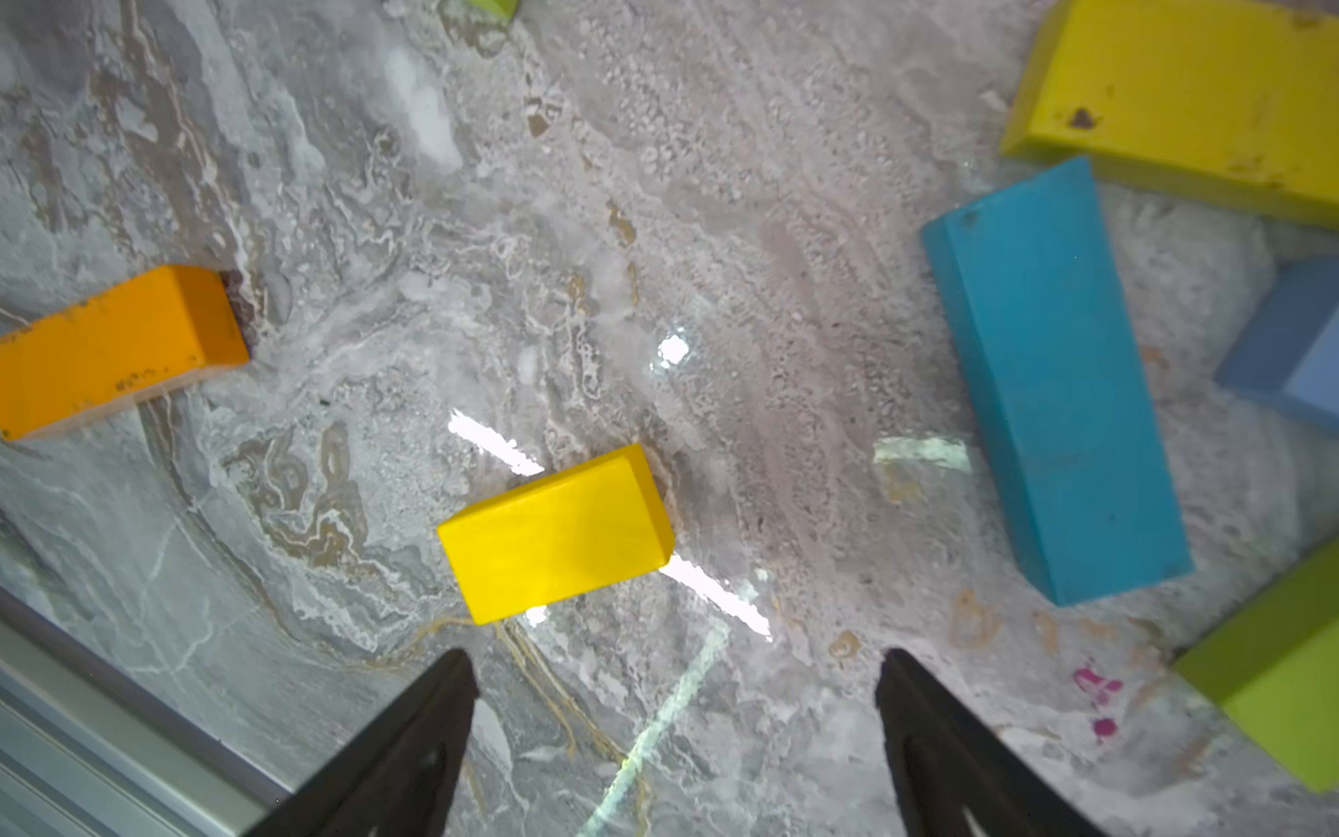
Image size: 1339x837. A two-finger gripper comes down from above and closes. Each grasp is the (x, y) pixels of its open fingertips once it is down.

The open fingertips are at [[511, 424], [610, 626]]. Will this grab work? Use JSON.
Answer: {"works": true}

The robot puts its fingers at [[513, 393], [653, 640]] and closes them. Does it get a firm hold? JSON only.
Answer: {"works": true}

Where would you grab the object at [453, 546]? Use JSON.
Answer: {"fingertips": [[528, 438], [597, 612]]}

